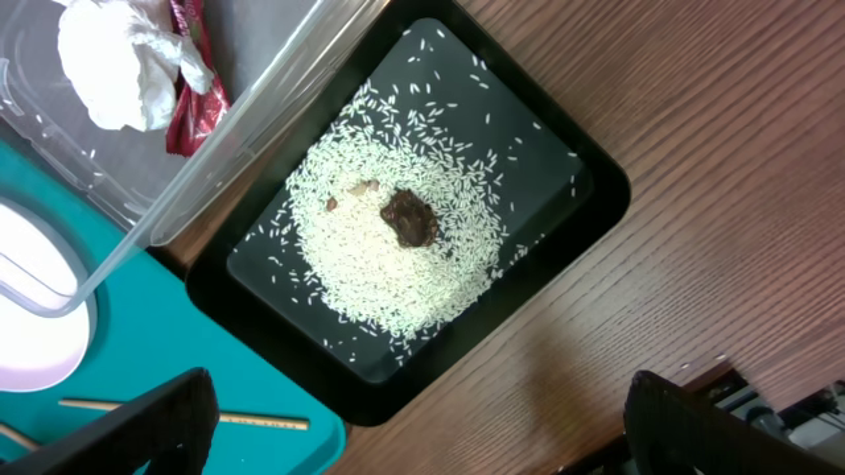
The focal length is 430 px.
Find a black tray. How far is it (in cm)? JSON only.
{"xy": [365, 388], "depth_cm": 36.5}
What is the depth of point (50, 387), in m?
0.39
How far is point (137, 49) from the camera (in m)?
0.22
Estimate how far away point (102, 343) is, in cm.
38.2
